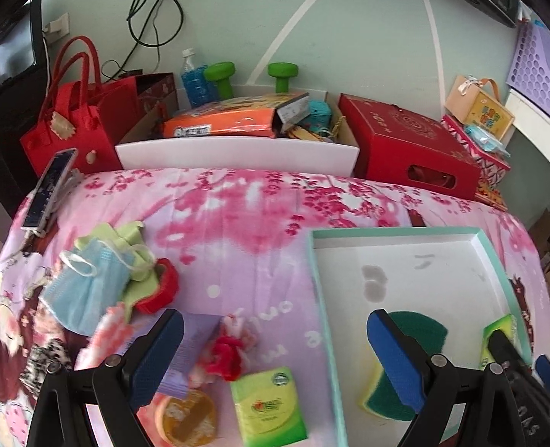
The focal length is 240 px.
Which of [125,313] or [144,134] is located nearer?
[125,313]

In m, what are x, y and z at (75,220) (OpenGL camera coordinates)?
(-0.297, 0.014, -0.255)

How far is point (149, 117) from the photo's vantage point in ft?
1.398

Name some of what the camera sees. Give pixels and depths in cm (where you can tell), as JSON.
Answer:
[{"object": "orange round sponge", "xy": [187, 417], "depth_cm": 11.3}, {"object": "green tissue pack", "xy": [504, 323]}, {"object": "red-and-white fluffy toy", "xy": [229, 350], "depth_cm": 14.4}, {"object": "green-and-yellow sponge", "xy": [424, 333], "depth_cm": 16.0}, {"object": "teal-rimmed white tray", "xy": [319, 289], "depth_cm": 19.1}, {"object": "blue face mask", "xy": [88, 289], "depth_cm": 15.1}]

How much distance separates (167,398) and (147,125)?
0.497 m

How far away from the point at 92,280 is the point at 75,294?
0.023 metres

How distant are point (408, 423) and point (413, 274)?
0.545 feet

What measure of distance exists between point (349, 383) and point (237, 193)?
25.2cm

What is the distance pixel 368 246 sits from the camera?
0.257m

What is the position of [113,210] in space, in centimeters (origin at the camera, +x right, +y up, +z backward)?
(-22.3, 2.3, -27.0)

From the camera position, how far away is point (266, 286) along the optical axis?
0.724 feet

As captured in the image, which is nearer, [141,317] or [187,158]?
[141,317]

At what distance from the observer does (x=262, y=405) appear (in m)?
0.130

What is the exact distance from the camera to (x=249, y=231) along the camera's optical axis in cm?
26.3

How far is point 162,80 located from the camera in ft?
1.478

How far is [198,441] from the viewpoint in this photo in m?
0.108

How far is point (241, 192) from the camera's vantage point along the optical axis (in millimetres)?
303

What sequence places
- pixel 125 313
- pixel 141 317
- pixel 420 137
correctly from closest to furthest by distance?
pixel 125 313
pixel 141 317
pixel 420 137
